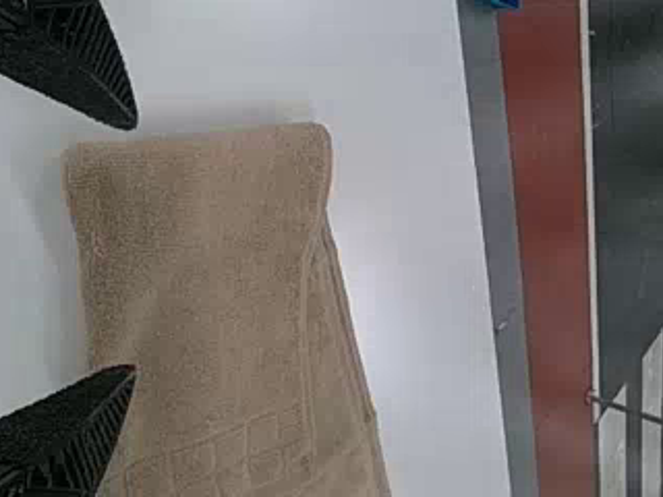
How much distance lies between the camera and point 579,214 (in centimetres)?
270.7

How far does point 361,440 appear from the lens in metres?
0.437

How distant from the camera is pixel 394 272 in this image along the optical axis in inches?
17.72

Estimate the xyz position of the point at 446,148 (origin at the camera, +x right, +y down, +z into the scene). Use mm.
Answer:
(122, -107, 482)

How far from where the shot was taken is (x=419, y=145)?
17.86 inches

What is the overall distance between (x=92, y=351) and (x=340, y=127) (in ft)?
0.836

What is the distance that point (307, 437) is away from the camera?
382mm

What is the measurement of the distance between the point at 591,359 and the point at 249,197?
11.055 feet

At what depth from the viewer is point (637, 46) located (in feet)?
9.941

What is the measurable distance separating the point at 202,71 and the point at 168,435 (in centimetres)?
24.9

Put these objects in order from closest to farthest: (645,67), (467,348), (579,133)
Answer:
(467,348) → (579,133) → (645,67)

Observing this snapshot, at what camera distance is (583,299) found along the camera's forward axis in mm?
2868

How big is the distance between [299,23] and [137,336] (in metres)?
0.259

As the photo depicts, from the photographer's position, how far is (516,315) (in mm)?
2368

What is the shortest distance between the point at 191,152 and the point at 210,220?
4.5 centimetres

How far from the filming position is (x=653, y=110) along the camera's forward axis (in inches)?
132.48

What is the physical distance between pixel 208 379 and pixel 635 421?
14.735ft

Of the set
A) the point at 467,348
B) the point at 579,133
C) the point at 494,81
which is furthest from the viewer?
the point at 579,133

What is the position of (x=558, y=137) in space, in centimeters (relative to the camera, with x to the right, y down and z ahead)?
(122.6, -60.1, 245.2)

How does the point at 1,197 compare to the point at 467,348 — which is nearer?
the point at 1,197

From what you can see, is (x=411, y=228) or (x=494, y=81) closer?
(x=411, y=228)

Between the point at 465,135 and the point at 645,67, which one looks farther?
the point at 645,67

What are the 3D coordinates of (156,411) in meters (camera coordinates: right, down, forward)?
(-0.116, 0.108, 0.294)
